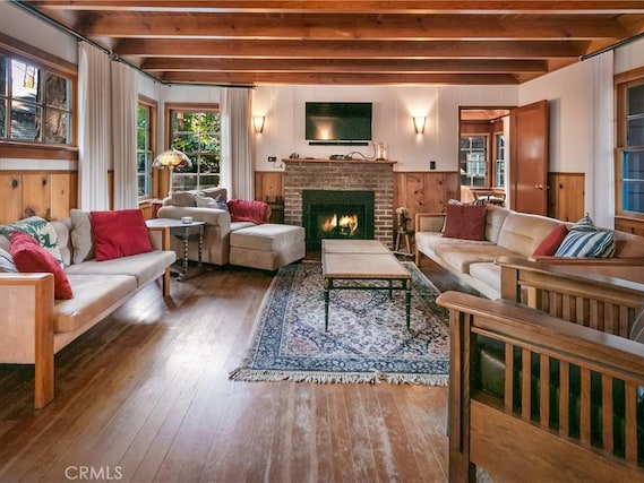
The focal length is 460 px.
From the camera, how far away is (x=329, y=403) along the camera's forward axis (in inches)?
87.8

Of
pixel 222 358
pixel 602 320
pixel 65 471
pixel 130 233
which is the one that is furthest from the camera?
pixel 130 233

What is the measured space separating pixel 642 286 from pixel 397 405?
3.80 feet

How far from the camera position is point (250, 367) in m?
2.61

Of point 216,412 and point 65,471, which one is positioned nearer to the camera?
point 65,471

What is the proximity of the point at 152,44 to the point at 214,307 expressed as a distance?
10.1ft

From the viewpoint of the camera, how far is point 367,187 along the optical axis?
6.68 meters

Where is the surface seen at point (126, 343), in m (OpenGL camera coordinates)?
(-1.29, -0.67, -2.97)

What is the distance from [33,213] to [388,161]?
457 cm

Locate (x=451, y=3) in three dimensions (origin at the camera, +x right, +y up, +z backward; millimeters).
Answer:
(1006, 1858, -3601)

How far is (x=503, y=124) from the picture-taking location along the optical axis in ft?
29.6

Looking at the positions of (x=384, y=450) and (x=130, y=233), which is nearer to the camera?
(x=384, y=450)

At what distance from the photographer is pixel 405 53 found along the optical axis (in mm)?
4995

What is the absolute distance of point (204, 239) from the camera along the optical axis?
530 cm

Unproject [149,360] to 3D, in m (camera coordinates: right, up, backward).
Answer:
(-1.03, -0.71, -2.70)

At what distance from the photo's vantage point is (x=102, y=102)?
453 centimetres

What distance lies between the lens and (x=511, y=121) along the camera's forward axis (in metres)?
6.91

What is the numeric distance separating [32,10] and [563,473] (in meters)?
4.37

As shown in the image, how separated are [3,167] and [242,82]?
3.94 m

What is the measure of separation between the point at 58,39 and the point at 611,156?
5.55m

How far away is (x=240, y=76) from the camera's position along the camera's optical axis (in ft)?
21.2

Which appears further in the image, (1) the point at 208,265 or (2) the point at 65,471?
(1) the point at 208,265

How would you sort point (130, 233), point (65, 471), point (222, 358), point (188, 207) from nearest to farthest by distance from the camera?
point (65, 471) → point (222, 358) → point (130, 233) → point (188, 207)
